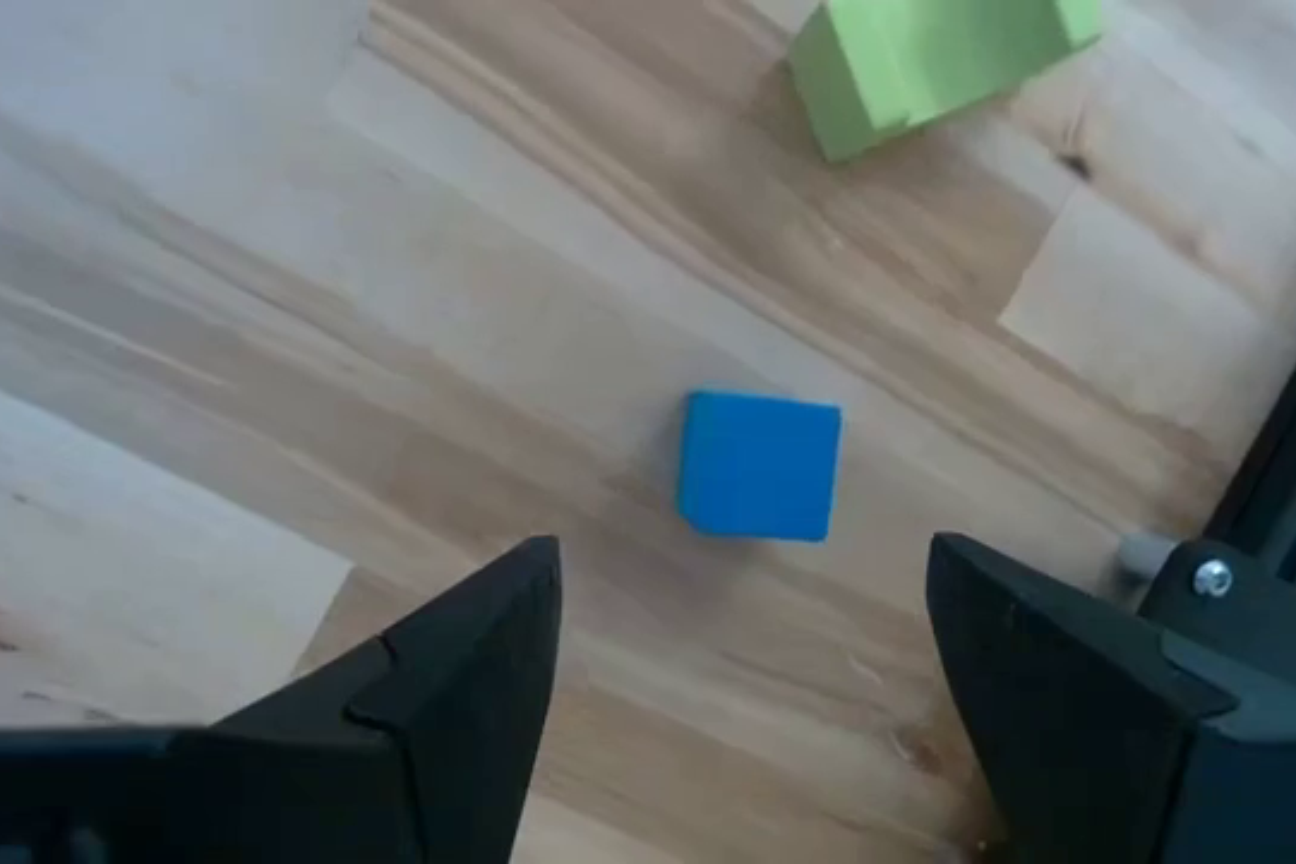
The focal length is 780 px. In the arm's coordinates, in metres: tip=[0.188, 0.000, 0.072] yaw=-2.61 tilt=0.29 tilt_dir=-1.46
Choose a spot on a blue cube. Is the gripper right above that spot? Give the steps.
Blue cube: at (762, 469)
Going straight down, the gripper lands at: (691, 494)
Error right in the picture ≈ 0.016 m
Error up in the picture ≈ 0.005 m
Picture right, in the arm's axes = (cos(yaw), sin(yaw)) = (cos(-2.61), sin(-2.61)) = (-0.862, -0.507)
Picture up, in the arm's axes = (-sin(yaw), cos(yaw)) = (0.507, -0.862)
Move = error right × picture right + error up × picture up = 0.016 × (-0.862, -0.507) + 0.005 × (0.507, -0.862) = (-0.011, -0.012) m
Target = tip + move = (0.188, 0.000) + (-0.011, -0.012) = (0.177, -0.012) m
Distance to move = √((-0.011)² + (-0.012)²) = 0.016 m
Lined up (within 0.02 m)? 0.016 < 0.02, so yes
